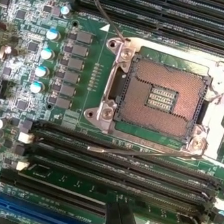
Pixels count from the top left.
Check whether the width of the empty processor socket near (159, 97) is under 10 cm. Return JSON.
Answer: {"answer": true}
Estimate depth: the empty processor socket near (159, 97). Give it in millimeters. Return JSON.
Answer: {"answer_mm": 197}
